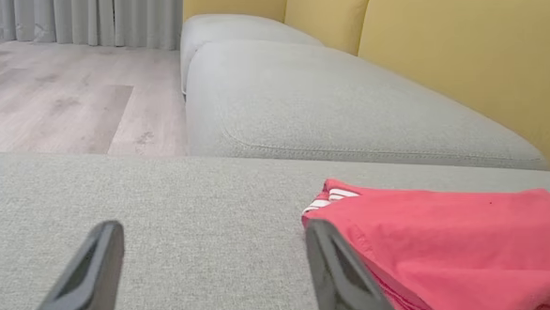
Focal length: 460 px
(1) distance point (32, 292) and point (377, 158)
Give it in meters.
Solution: About 0.557m.
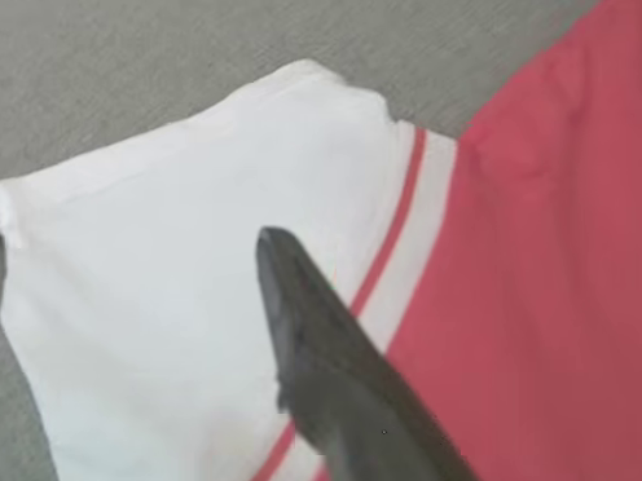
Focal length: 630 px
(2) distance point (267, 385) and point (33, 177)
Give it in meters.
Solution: About 0.104m.
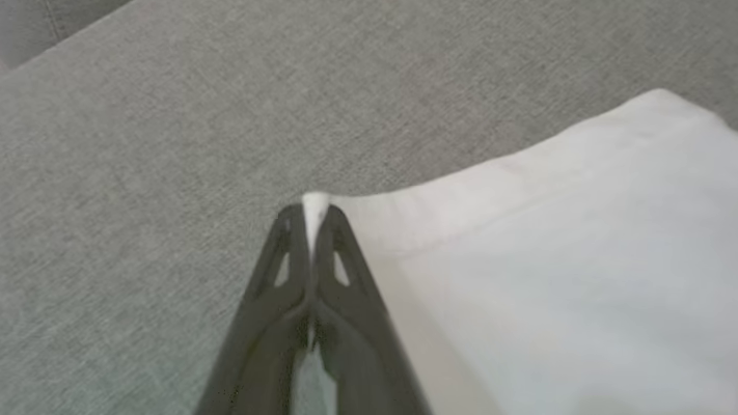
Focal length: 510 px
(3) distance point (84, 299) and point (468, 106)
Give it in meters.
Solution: About 0.126m.
